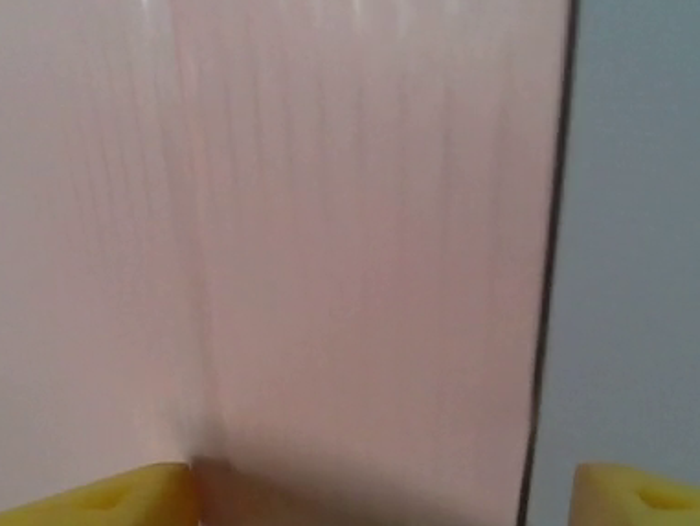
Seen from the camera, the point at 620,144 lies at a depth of 19.8 centimeters.
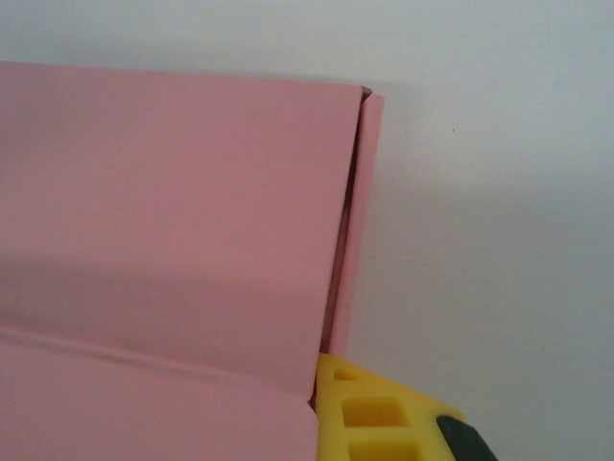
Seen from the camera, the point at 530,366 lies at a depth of 12.2 centimeters.
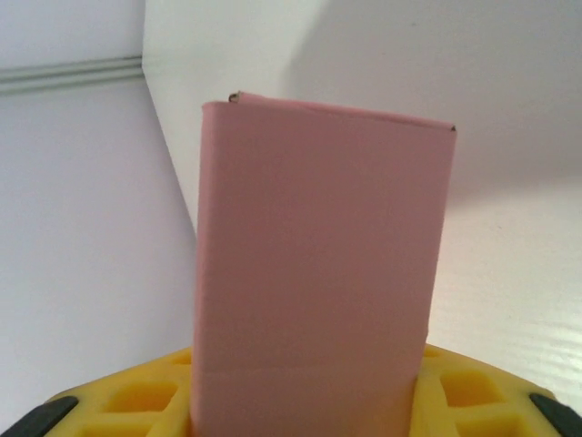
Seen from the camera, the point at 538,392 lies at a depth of 6.1 centimeters.
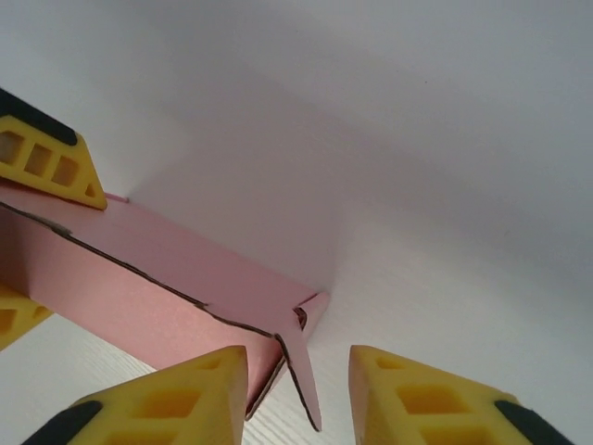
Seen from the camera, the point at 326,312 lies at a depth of 21.1 centimeters.
